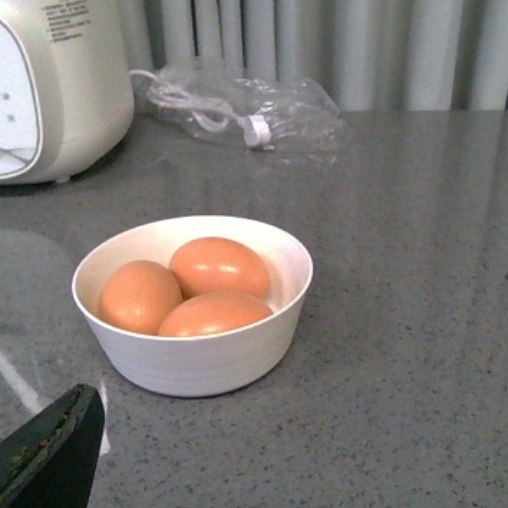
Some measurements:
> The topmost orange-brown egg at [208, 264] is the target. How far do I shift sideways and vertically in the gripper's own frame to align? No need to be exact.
Move the gripper 5 centimetres to the left and 8 centimetres down.
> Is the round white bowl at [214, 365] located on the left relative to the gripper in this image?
yes
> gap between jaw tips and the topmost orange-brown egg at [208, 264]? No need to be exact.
The gap is 21 centimetres.
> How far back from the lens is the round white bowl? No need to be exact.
Estimated at 25 centimetres.
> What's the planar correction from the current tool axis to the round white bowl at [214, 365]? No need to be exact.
To line the gripper up with the round white bowl at [214, 365] in its own frame, it should move 4 centimetres to the left and 9 centimetres down.
